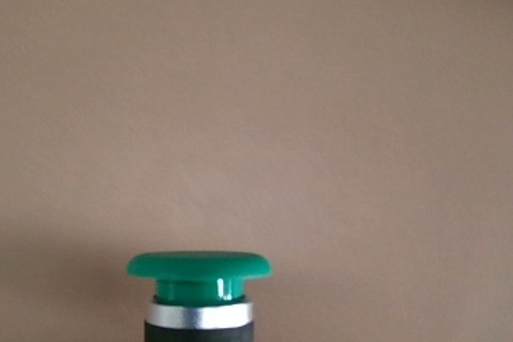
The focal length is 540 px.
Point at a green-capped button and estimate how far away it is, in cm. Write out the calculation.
Pixel: (194, 277)
Edge pixels: (199, 251), (199, 306)
Size in the image = 306 - 251 = 55 px
Physical size ~ 1.5 cm
Distance from the camera = focal length * physical size / size in the image = 540 * 1.5 / 55 = 14.7 cm
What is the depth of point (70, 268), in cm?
34.2
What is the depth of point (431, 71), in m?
0.359
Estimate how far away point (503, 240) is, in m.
0.369
